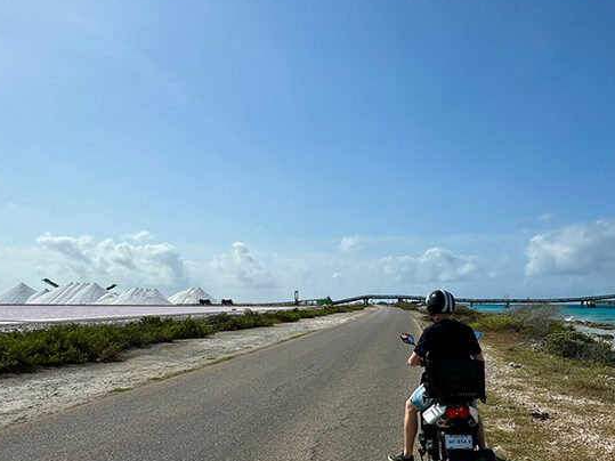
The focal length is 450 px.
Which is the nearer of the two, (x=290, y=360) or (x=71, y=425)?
(x=71, y=425)

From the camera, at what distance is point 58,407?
344 inches

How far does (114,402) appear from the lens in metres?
9.05

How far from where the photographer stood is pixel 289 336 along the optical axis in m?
26.6

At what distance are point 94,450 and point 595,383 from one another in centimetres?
1072

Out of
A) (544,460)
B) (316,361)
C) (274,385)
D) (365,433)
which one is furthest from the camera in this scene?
(316,361)

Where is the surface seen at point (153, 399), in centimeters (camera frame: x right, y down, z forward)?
(-301, 351, 916)

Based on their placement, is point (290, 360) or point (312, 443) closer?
point (312, 443)

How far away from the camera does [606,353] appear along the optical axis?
52.2 feet

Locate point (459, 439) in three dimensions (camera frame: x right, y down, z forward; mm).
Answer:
(1553, 2153, 4114)

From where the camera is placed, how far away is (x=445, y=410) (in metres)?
4.38

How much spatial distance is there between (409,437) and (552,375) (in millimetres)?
8611

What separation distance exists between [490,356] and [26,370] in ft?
50.8

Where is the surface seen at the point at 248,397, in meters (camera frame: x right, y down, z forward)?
(-1.16, 3.56, 9.17)

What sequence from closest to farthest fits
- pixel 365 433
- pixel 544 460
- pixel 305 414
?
pixel 544 460 < pixel 365 433 < pixel 305 414

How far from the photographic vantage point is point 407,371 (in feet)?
39.4

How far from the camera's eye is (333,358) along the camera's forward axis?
49.4 ft

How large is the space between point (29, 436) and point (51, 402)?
8.86ft

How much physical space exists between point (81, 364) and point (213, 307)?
63.3 meters

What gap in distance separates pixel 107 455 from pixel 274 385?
507 centimetres

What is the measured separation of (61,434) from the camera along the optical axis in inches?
272

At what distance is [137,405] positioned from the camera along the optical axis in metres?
8.69

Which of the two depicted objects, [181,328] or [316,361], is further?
[181,328]
